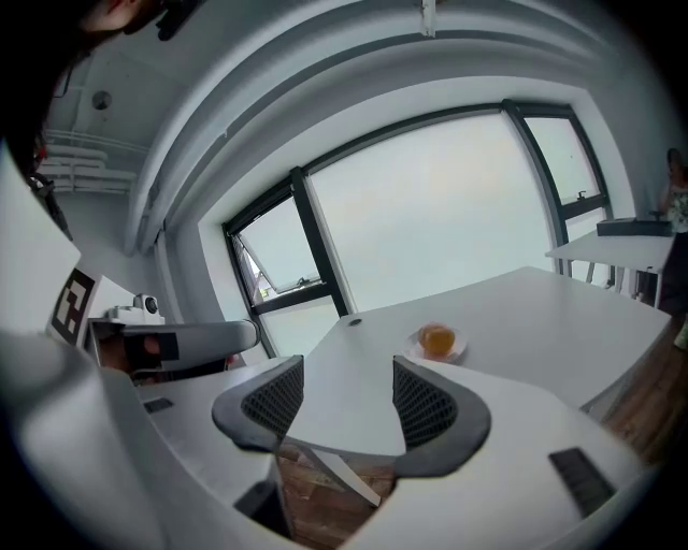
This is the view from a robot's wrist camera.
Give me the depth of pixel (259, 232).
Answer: Around 1.326 metres.
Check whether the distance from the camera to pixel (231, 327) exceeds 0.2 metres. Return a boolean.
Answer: False
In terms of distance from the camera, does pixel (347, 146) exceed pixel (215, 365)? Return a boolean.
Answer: True
